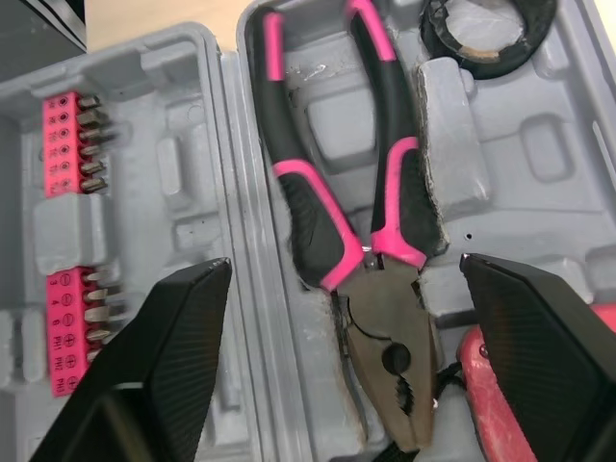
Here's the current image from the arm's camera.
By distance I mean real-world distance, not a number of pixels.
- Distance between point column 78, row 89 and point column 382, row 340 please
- 16.6 cm
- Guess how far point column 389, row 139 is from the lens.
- 13.3 cm
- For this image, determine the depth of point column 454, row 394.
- 12.1 cm
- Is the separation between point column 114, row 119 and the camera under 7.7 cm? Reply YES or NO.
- NO
